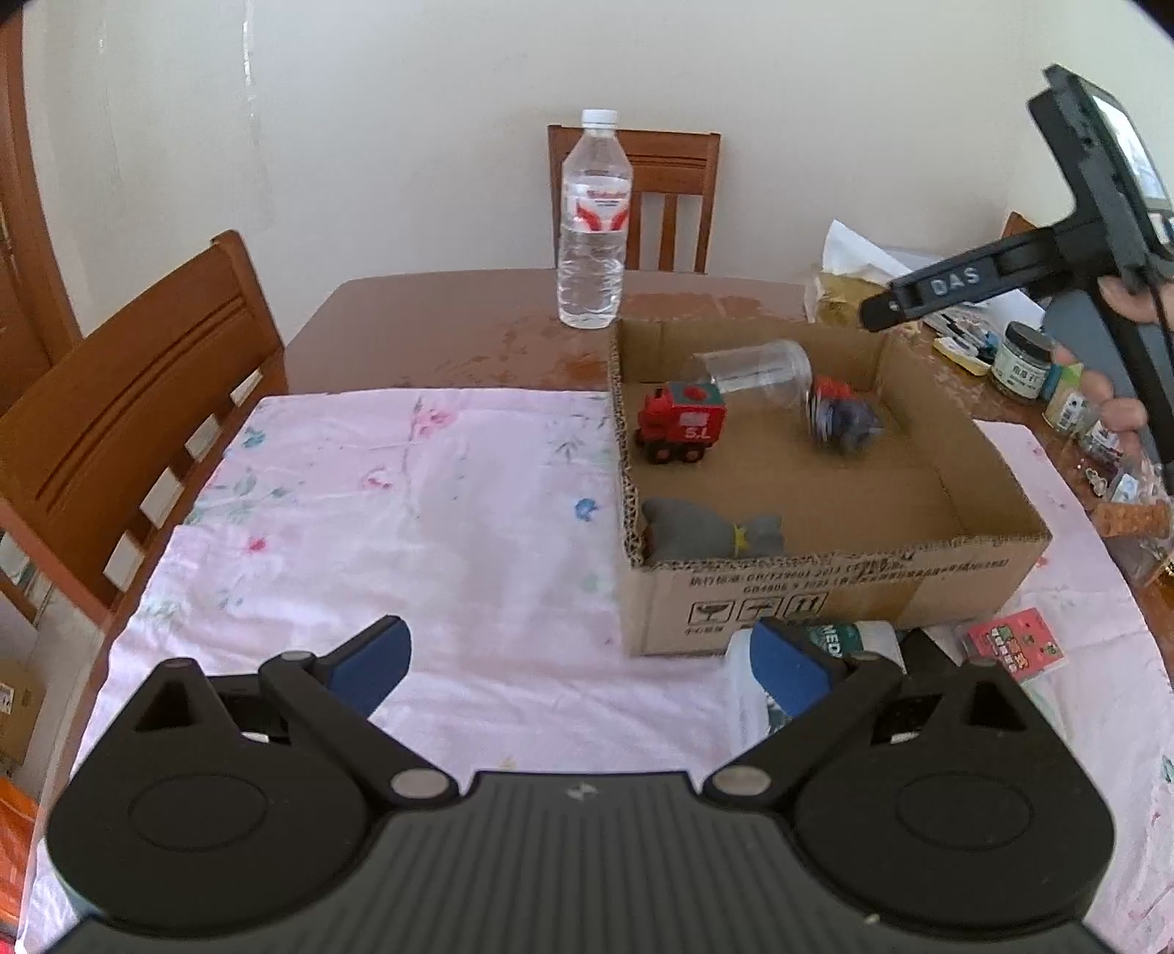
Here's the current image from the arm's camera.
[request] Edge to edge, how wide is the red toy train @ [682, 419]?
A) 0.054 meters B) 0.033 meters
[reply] A) 0.054 meters
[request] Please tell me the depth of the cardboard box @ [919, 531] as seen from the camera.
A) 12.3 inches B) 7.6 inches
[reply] A) 12.3 inches
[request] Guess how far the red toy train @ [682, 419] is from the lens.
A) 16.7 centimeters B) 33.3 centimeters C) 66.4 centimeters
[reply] B) 33.3 centimeters
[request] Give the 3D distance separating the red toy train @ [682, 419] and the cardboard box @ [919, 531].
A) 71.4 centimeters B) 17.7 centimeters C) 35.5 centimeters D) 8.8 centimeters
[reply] B) 17.7 centimeters
